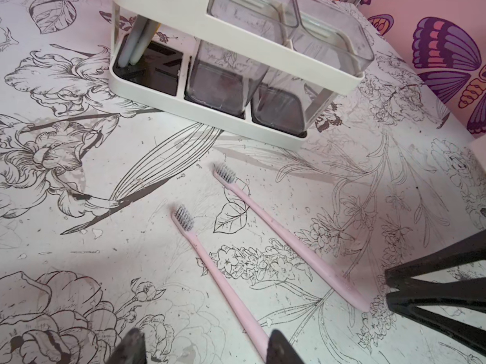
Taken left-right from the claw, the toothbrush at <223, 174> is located 16 mm to the right.
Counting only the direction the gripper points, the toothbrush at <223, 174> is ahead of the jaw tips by 179 mm.
